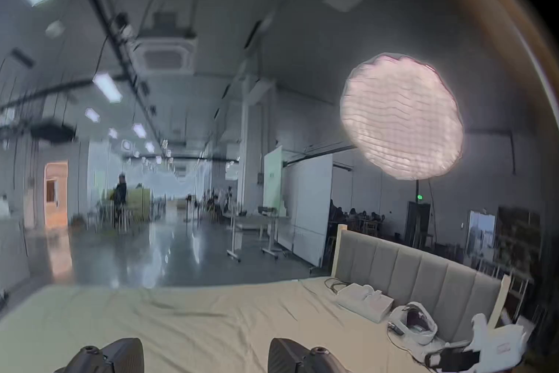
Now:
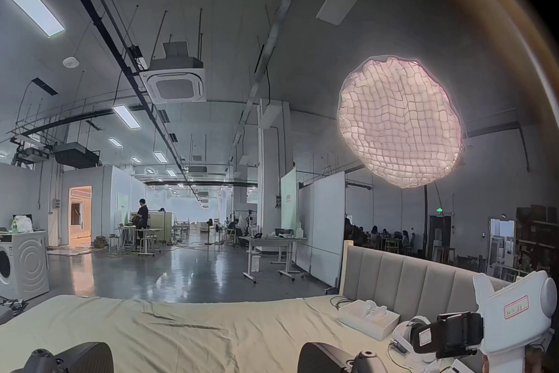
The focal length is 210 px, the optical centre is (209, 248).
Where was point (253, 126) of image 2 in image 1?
[238, 101]
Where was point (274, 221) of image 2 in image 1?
[255, 199]
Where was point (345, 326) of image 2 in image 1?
[344, 310]
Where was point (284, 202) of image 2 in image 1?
[267, 180]
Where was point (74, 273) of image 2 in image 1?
[52, 256]
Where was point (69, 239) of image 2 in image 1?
[45, 219]
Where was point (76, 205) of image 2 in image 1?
[51, 183]
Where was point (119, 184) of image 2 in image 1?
[95, 159]
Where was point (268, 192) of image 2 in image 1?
[250, 169]
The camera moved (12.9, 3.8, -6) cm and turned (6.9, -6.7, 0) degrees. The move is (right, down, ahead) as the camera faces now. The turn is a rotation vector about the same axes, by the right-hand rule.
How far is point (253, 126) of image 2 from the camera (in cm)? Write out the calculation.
Match in image 1: (238, 101)
Lens distortion: too large to triangulate
Depth by eye ≈ 637.1 cm
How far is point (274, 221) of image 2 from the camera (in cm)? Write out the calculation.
Match in image 1: (255, 199)
Lens distortion: small
Without the rotation = (255, 199) rotated by (-6.9, 6.7, 0) degrees = (280, 224)
Shift in x = 280 − 274 = 6 px, too small to triangulate
Depth by eye ≈ 604.5 cm
